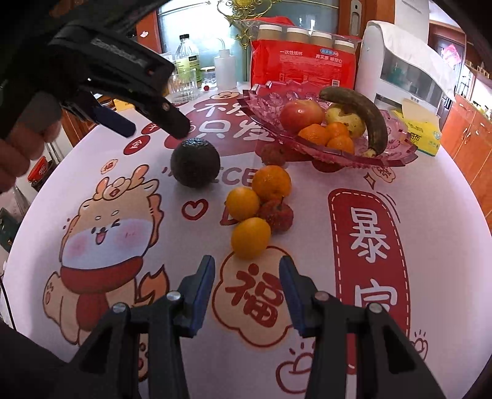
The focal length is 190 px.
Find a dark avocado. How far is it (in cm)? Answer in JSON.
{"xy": [195, 160], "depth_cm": 18.1}
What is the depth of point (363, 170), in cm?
23.8
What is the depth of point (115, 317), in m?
0.055
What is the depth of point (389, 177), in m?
0.231
